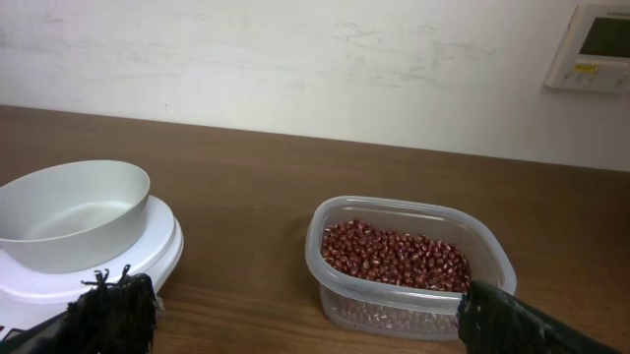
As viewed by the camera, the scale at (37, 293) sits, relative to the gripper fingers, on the left.
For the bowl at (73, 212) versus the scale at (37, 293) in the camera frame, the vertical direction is up.
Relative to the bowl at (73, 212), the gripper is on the right.
